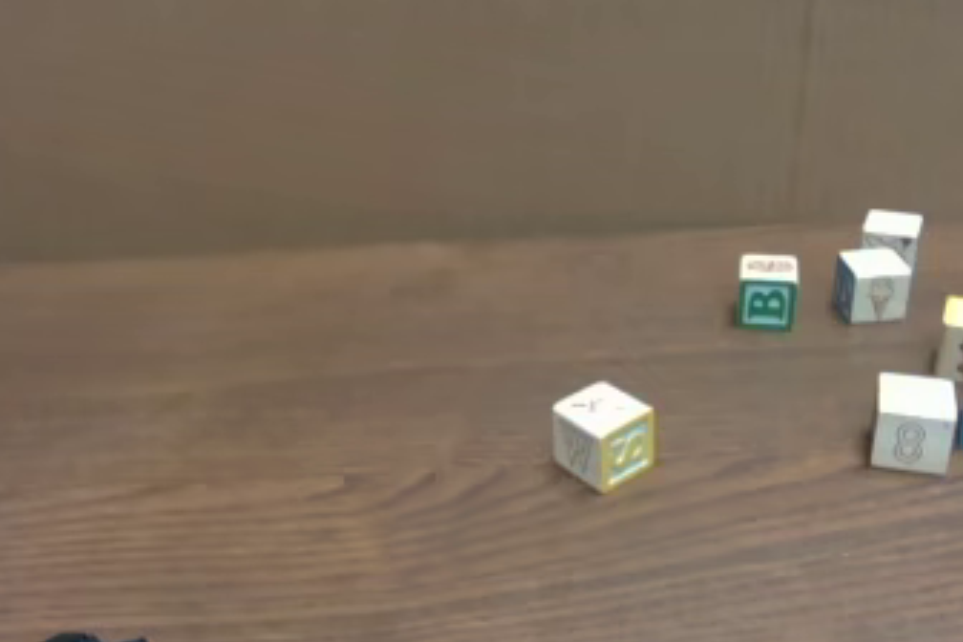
Prompt: Tell me which of the teal-lettered cube near <766, 270> and the pale cube near <603, 417> is more distant from the lens.
Response: The teal-lettered cube.

Prompt: Estimate the camera's range to the whitish cube near <869, 273>. Roughly is fine.
Response: 19 inches from the camera.

Prompt: I want to know how far the whitish cube near <869, 273> is from the teal-lettered cube near <766, 270>. Roughly is fine.
Response: About 2 inches, straight-line.

Prompt: Check whether the pale cube near <603, 417> measures more than 3 inches from side to side. Answer yes or no.
Response: no

Prompt: teleop here, will the whitish cube near <869, 273> fit between the pads at 2 inches open? Answer yes or no.
Response: yes

